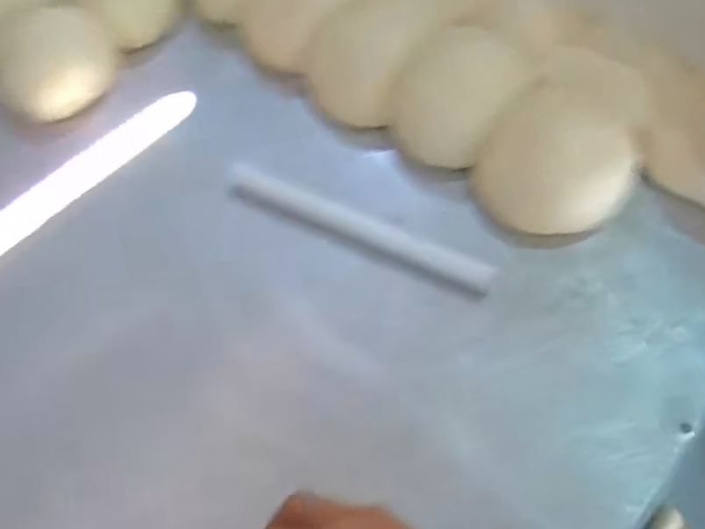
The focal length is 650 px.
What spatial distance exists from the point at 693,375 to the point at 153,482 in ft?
1.392

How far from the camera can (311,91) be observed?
0.621 metres

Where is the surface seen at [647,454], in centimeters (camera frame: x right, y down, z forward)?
(21.7, 14.0, 47.6)

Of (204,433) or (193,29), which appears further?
(193,29)

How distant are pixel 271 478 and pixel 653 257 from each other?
14.22 inches

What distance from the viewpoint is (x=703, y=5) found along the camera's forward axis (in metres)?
0.598

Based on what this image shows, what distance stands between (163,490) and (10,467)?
4.50 inches

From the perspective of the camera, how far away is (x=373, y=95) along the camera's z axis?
1.984 feet

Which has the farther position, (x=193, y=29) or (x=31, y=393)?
(x=193, y=29)

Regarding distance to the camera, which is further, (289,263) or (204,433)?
(289,263)

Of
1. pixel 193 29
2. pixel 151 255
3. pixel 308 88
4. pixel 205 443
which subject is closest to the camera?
pixel 205 443

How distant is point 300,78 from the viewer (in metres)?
0.621

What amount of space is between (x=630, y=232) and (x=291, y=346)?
300 millimetres

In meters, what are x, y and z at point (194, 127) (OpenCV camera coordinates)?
(-0.157, -0.136, 0.641)

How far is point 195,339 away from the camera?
536 millimetres

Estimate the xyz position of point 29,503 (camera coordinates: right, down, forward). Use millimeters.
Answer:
(-237, 175, 474)

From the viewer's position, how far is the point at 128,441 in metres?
0.501

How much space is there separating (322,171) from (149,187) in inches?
6.24

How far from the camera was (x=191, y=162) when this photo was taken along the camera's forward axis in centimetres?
60.9

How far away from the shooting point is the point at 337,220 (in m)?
0.586

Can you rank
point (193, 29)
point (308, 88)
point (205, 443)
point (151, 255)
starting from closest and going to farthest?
point (205, 443) → point (151, 255) → point (308, 88) → point (193, 29)

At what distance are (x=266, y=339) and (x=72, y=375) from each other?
0.155 meters

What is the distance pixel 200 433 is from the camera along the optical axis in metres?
0.505
